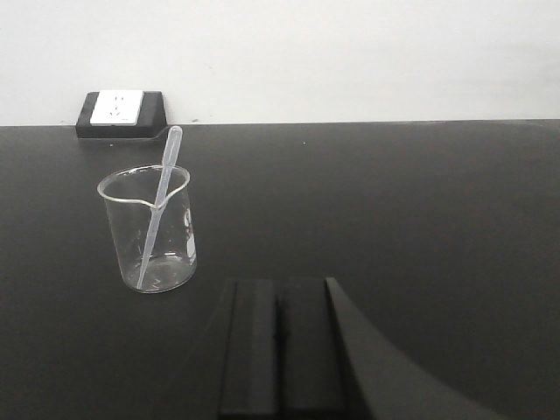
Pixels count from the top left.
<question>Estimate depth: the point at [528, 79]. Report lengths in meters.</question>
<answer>0.832m</answer>
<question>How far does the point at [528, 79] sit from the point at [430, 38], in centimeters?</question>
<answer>20.8cm</answer>
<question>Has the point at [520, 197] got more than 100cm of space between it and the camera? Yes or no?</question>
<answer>no</answer>
